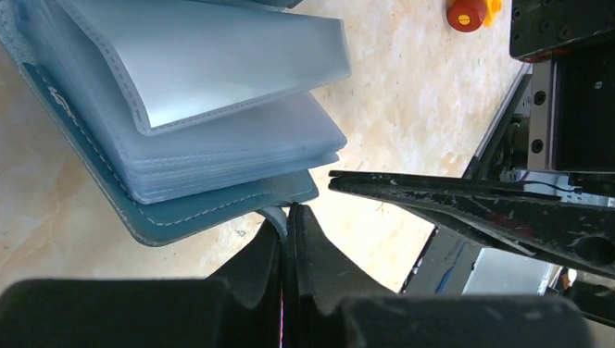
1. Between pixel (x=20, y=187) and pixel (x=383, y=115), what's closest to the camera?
The nearer one is pixel (x=20, y=187).
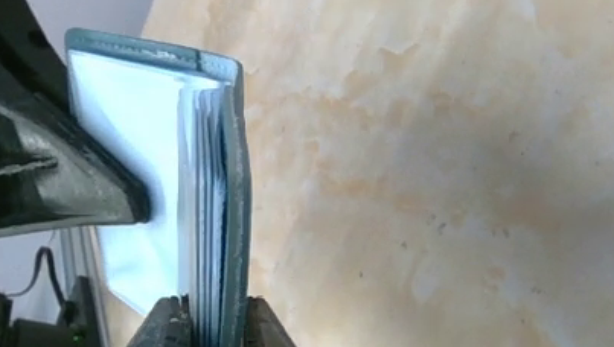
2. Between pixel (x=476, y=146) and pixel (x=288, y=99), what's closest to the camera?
The nearer one is pixel (x=476, y=146).
